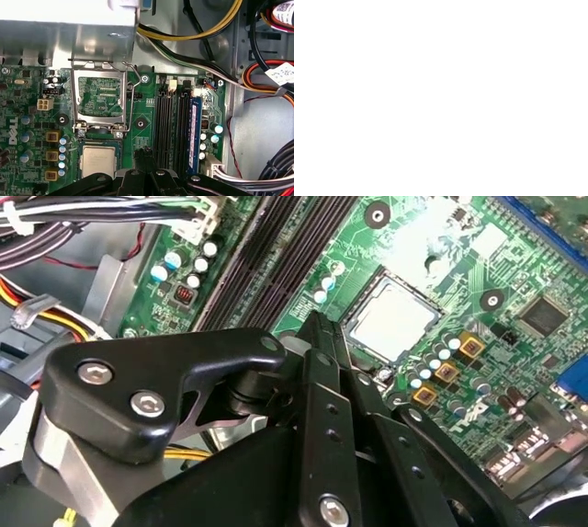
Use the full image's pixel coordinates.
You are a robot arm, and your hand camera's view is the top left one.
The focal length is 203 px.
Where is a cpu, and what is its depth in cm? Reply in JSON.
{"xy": [99, 162], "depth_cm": 18.9}
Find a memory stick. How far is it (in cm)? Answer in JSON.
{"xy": [196, 128], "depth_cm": 16.8}
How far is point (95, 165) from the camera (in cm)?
18.8
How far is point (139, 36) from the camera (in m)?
0.203
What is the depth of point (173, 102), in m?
0.193
